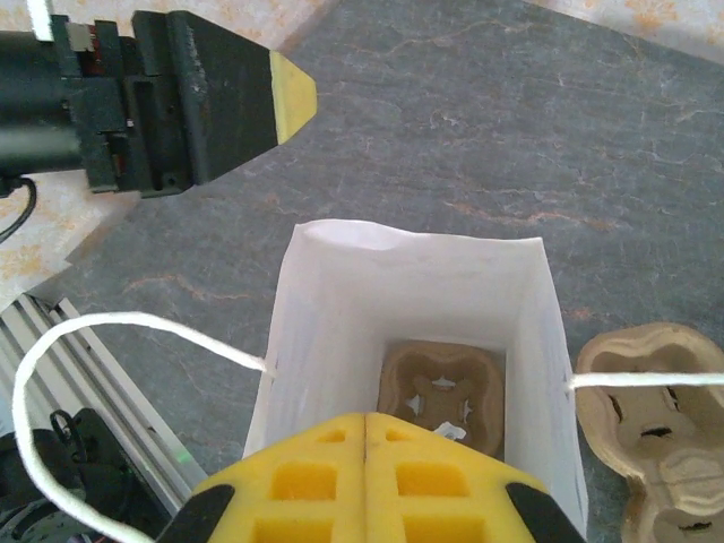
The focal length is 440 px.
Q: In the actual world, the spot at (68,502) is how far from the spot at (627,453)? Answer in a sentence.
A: Taking depth into account, the spot at (68,502) and the spot at (627,453) are 0.340 metres apart.
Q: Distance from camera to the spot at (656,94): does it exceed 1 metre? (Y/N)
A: N
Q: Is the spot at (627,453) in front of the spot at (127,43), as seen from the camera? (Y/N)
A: N
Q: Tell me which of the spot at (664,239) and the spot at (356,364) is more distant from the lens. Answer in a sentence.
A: Comparing the spot at (356,364) and the spot at (664,239), the more distant object is the spot at (664,239).
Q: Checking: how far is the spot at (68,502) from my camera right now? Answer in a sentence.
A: The spot at (68,502) has a depth from the camera of 0.166 metres.
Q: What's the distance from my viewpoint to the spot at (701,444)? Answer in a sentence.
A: The distance between the lens and the spot at (701,444) is 0.314 metres.
